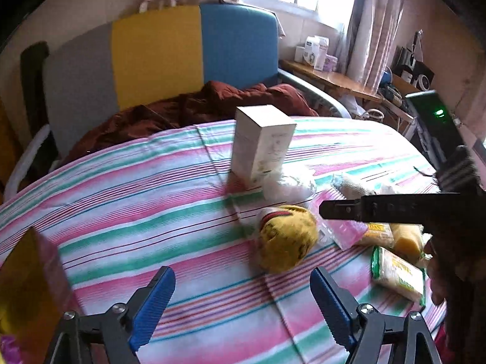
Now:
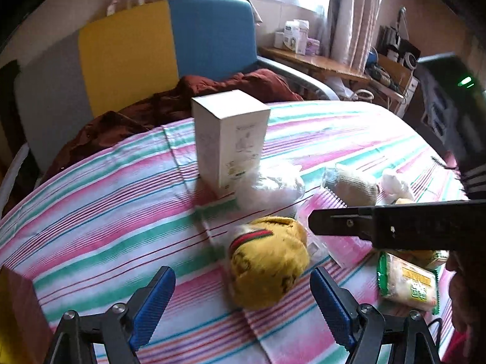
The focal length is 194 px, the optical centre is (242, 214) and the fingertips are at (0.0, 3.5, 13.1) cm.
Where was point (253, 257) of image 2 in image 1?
[279, 227]
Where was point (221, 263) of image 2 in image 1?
[249, 238]
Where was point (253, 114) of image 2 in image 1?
[285, 126]
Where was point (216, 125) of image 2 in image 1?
[257, 132]
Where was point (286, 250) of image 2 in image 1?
[302, 225]
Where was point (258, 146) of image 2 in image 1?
[283, 152]
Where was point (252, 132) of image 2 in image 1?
[281, 140]
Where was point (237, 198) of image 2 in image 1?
[263, 190]
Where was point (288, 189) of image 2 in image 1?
[304, 187]
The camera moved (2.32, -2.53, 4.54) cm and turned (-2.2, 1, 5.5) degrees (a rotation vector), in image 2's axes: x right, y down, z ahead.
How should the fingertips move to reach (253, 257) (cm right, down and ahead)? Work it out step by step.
Same point in image 1: (279, 227)
Lens distortion: small
Without the rotation = (279, 227) rotated by (2.2, -1, -5.5) degrees = (276, 216)
Disparity in y = 216 - 257 = -41 px
Pixels from centre = 216 - 214 = 2 px
Depth = (focal length * move down - pixels from centre * move ahead) / disparity = (194 * (-2.53) - 2 * 4.54) / (-41) = (-490.82 - 9.08) / (-41) = -499.9 / (-41) = 12.2 cm
Right of the camera = (x - centre x) * depth / focal length = (253 - 242) * 12.2 / 194 = 0.7 cm
Down from the camera = (y - centre y) * depth / focal length = (257 - 214) * 12.2 / 194 = 2.7 cm
Offset = (right, down, depth) - fingertips = (0.7, 2.7, 12.2) - (0.0, 3.5, 13.1) = (0.7, -0.8, -0.9) cm
Between the fingers? yes
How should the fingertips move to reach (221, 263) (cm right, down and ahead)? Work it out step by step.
Same point in image 1: (249, 238)
Lens distortion: small
Without the rotation = (249, 238) rotated by (2.2, -1, -5.5) degrees = (247, 230)
Disparity in y = 230 - 263 = -33 px
Pixels from centre = 230 - 214 = 16 px
Depth = (focal length * move down - pixels from centre * move ahead) / disparity = (194 * (-2.53) - 16 * 4.54) / (-33) = (-490.82 - 72.64) / (-33) = -563.46 / (-33) = 17.1 cm
Right of the camera = (x - centre x) * depth / focal length = (221 - 242) * 17.1 / 194 = -1.9 cm
Down from the camera = (y - centre y) * depth / focal length = (263 - 214) * 17.1 / 194 = 4.3 cm
Offset = (right, down, depth) - fingertips = (-1.9, 4.3, 17.1) - (0.0, 3.5, 13.1) = (-1.9, 0.8, 4.0) cm
Between the fingers? no
